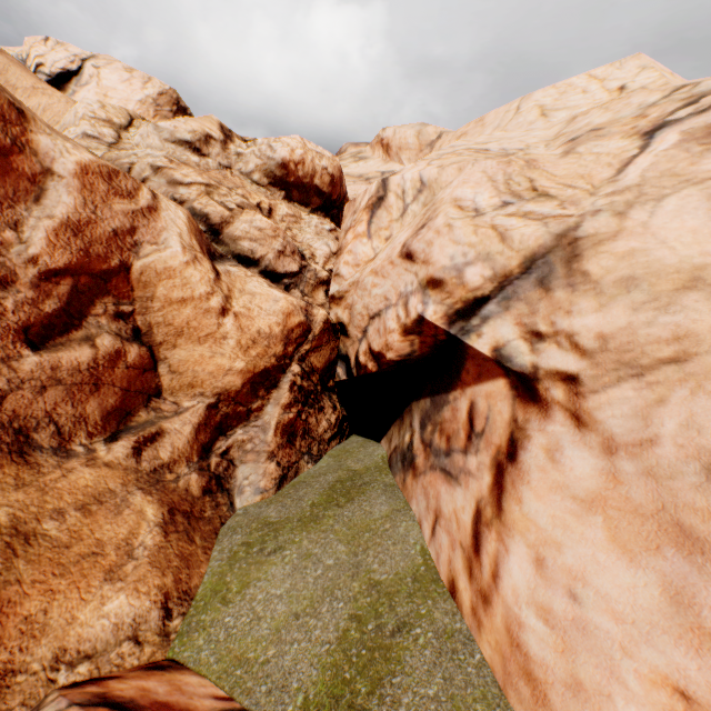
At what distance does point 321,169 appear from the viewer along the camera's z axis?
476 inches

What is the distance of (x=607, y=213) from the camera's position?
5543 mm

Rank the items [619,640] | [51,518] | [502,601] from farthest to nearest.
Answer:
[51,518]
[502,601]
[619,640]

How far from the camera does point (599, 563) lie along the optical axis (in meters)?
4.00

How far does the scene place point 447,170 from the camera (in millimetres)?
8789

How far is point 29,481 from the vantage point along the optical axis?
5570 millimetres

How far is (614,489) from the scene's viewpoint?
4016 mm

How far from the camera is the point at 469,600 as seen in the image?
225 inches

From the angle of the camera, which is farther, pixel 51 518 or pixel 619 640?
pixel 51 518

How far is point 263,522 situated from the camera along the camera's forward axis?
8.64m

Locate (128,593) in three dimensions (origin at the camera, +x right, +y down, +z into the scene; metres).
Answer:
(-3.73, 3.91, 5.83)

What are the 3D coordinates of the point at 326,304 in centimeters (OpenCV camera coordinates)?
(-95, -163, 1149)

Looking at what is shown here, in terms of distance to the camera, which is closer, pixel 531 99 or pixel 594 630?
pixel 594 630

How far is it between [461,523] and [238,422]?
19.4 feet

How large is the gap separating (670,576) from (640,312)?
2.84 m

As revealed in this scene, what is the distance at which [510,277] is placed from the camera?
6098 mm

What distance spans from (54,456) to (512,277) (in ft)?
27.5

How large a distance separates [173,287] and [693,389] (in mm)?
8285

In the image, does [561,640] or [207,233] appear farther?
[207,233]

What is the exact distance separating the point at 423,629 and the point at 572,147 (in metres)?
9.97

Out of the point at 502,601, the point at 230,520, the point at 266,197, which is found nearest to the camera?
the point at 502,601

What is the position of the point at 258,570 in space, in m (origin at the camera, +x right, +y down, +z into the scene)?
(-2.00, 4.41, 7.30)

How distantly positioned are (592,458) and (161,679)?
6.88m
